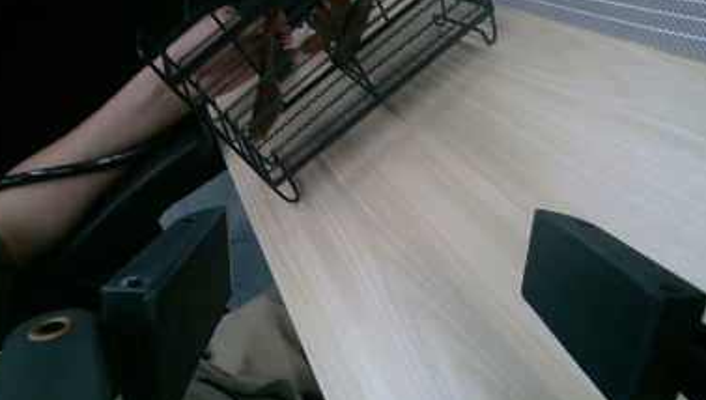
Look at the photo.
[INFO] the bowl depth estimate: Not found
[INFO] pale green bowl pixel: Pale green bowl not visible
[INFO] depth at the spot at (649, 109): 8.7 in
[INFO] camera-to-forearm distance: 14.6 in
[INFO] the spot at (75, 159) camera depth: 14.5 in
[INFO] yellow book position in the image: Not in the image
